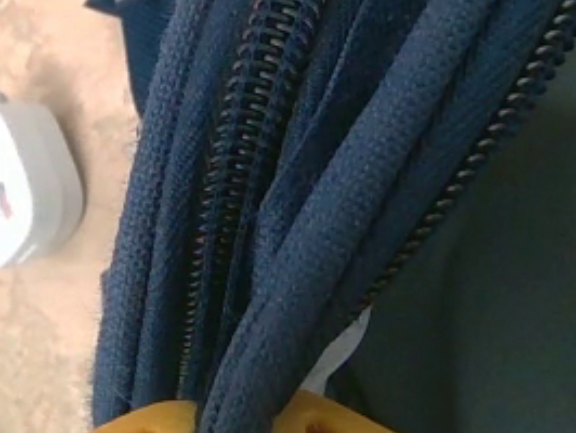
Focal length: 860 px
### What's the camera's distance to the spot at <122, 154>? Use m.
About 0.480 metres

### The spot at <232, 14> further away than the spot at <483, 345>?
No

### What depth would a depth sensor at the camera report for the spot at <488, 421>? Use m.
About 0.234 metres

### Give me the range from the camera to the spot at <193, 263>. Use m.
About 0.086 metres

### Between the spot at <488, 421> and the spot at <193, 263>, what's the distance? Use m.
About 0.167 metres

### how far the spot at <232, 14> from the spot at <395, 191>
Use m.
About 0.023 metres

